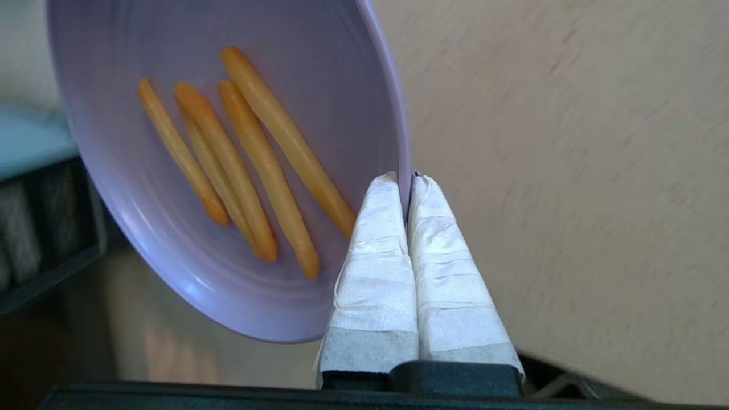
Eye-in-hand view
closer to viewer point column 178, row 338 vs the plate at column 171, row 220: The plate at column 171, row 220.
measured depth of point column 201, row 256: 20.9 cm.
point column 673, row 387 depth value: 28.1 cm.
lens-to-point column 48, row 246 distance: 26.6 cm.
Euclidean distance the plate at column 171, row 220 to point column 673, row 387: 38.4 cm.
